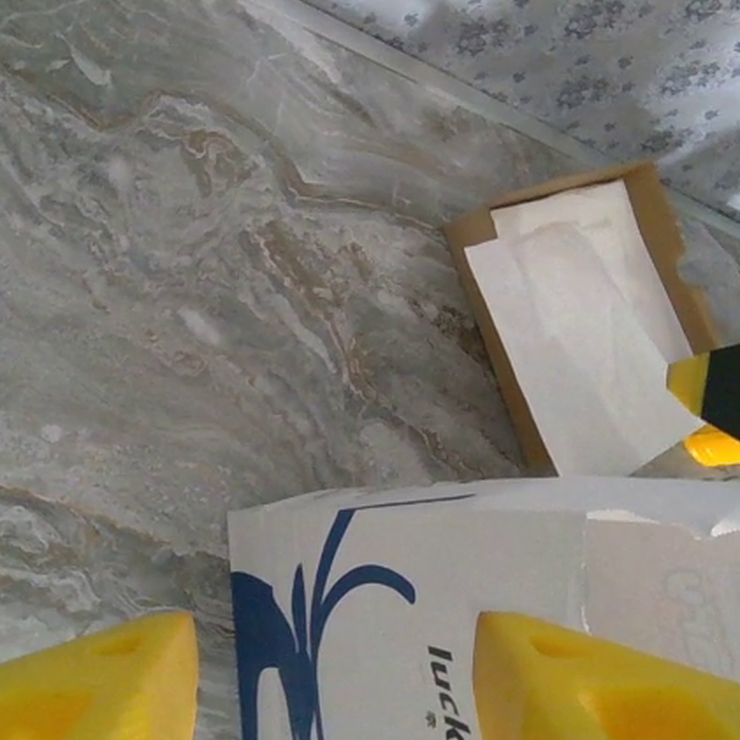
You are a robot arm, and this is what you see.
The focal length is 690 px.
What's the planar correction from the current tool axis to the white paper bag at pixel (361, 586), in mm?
12 right and 125 down

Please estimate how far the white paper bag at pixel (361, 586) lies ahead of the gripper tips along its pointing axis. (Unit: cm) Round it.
16

